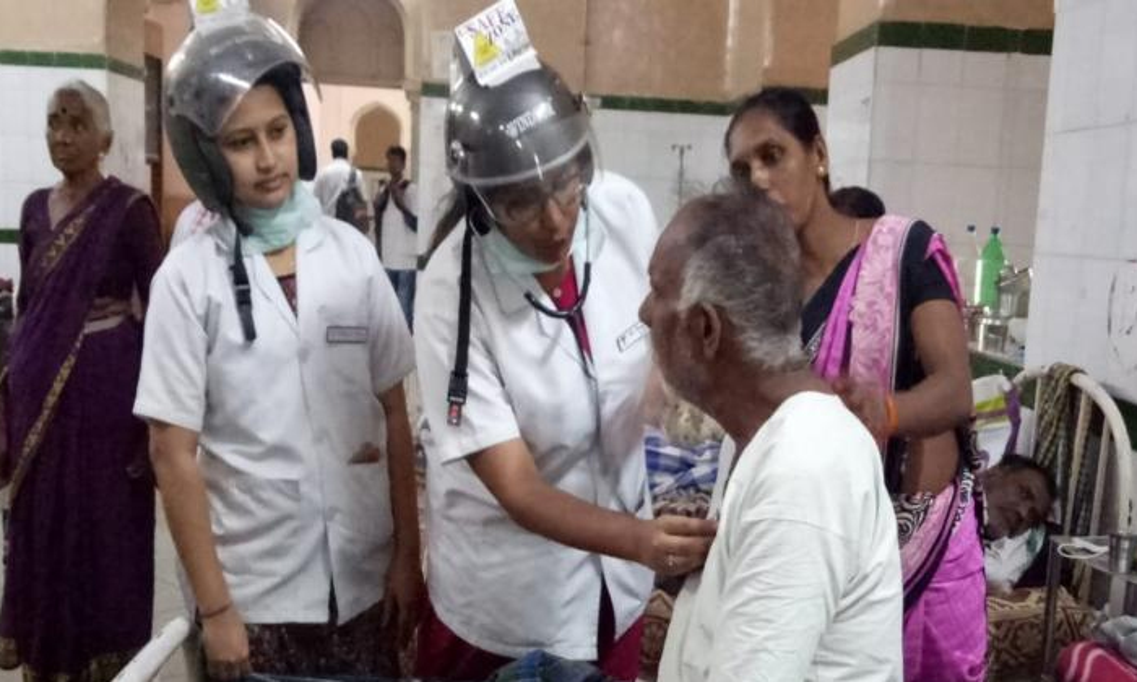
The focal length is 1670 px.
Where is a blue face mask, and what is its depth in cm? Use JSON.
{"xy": [525, 260], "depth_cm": 229.6}
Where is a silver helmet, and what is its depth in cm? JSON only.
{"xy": [221, 91], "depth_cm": 235.5}
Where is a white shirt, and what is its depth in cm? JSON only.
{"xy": [551, 424], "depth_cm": 230.0}
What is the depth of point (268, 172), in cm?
240.9
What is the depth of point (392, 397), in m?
2.542
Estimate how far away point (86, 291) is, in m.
3.245
